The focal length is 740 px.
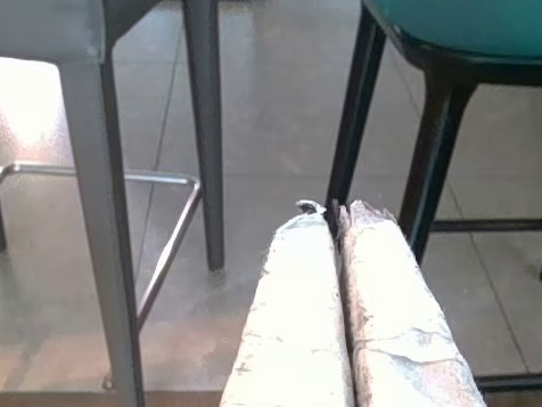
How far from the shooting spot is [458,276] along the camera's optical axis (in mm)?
1272

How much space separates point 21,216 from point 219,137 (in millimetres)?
485

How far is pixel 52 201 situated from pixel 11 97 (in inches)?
20.10

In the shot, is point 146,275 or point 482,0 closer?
point 482,0

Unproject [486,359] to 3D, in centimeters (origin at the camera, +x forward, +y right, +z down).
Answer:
(110.8, 33.2, 23.9)

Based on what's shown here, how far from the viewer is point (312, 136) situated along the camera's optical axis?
1705mm

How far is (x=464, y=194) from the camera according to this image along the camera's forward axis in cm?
150.9

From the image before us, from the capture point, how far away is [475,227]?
3.904 feet

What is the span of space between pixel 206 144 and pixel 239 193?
0.358m

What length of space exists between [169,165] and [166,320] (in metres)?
0.496

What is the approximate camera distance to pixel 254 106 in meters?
1.824

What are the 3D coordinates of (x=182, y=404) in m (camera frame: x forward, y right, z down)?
(1.016, -0.123, 0.283)

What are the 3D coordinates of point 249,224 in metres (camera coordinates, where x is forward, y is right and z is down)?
(1.394, -0.038, 0.041)

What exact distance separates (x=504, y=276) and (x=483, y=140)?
0.509 metres

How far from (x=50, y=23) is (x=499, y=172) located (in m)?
1.165

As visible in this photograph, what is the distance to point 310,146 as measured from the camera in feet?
5.453

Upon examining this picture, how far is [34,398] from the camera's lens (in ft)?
3.329

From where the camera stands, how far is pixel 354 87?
1019 millimetres

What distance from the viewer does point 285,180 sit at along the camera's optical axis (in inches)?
60.42
